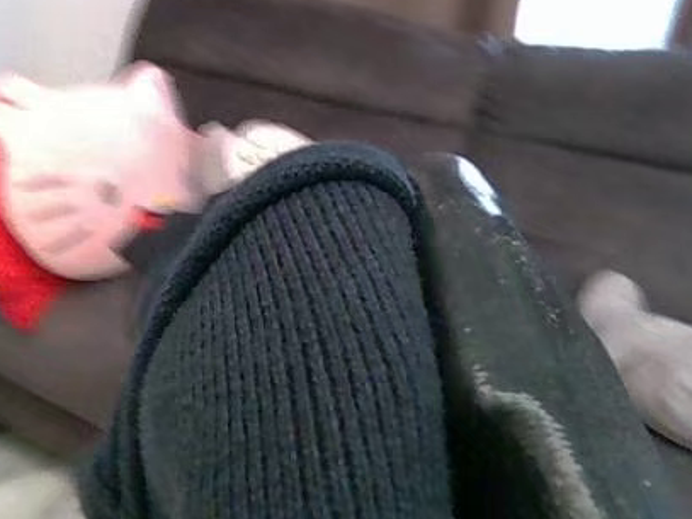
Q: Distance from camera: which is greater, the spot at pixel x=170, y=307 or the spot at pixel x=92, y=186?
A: the spot at pixel x=92, y=186
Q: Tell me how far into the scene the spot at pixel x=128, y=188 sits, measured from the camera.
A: 109cm
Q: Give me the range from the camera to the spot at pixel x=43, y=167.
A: 101cm
